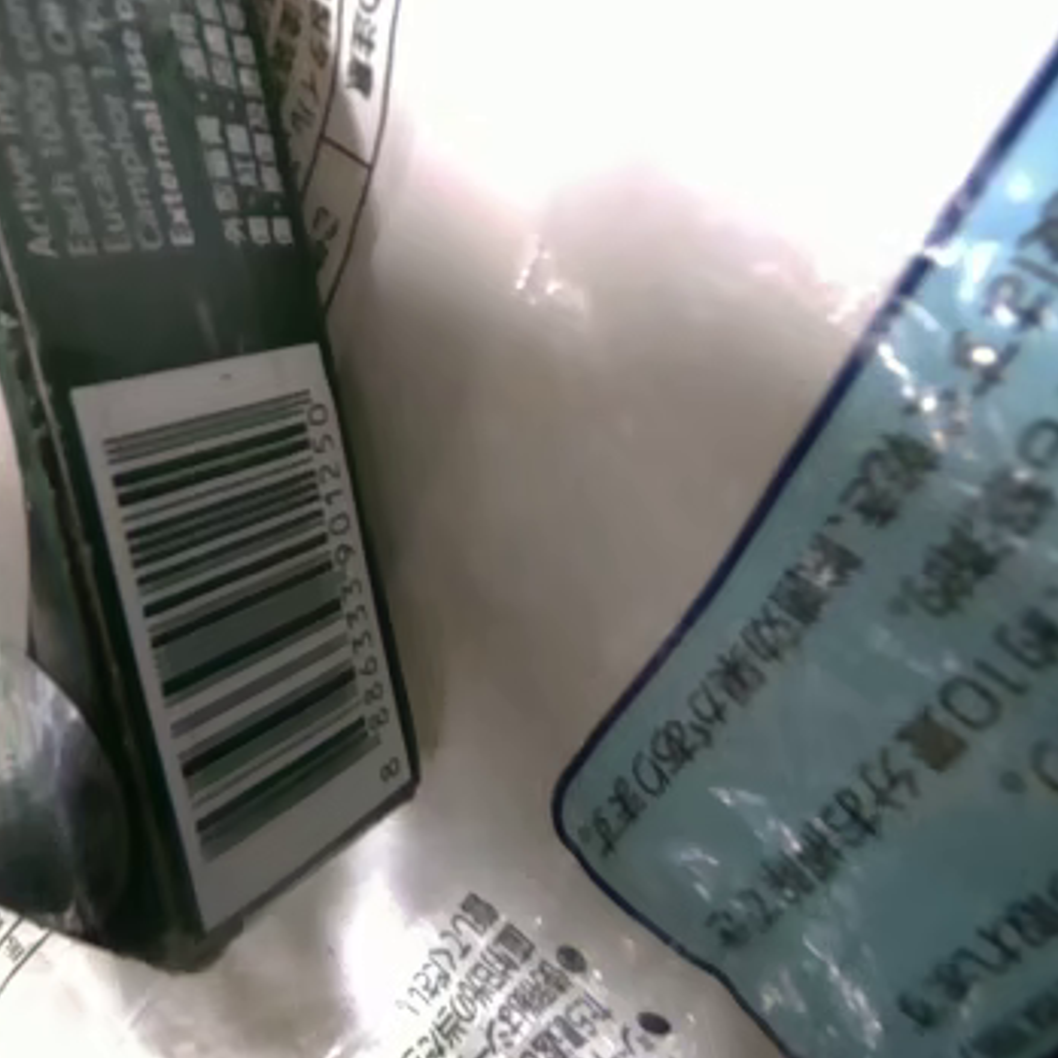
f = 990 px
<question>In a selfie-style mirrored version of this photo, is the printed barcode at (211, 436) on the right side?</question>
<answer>yes</answer>
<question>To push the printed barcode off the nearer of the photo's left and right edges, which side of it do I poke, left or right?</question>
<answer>right</answer>
